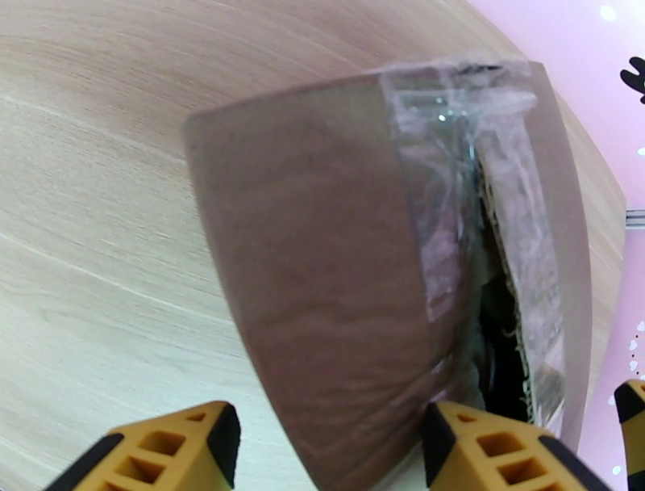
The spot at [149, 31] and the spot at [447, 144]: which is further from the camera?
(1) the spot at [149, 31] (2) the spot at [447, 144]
1
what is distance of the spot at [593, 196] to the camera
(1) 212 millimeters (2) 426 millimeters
2
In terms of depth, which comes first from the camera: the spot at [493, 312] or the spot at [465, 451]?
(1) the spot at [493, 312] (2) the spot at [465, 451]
2
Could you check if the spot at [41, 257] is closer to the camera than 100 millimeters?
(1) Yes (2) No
2
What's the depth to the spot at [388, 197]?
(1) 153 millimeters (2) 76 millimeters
2
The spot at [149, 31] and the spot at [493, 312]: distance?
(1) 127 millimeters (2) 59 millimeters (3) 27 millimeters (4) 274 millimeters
4
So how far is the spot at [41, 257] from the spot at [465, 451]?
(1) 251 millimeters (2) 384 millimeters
1
